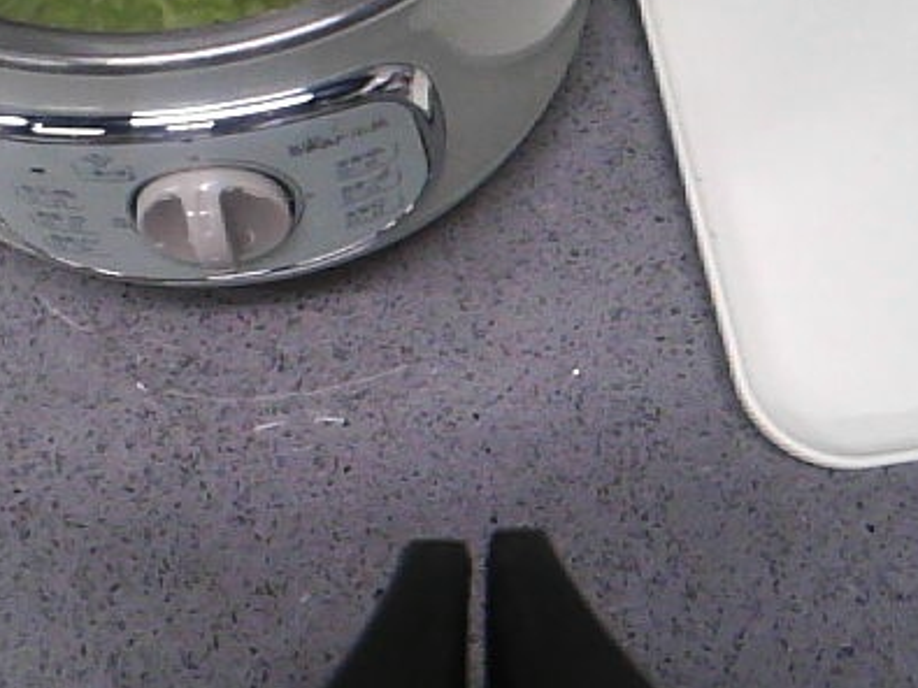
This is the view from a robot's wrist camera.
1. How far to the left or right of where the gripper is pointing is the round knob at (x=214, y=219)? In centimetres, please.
5.9 cm left, approximately.
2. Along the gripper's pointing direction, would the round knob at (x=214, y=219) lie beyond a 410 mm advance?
Nope.
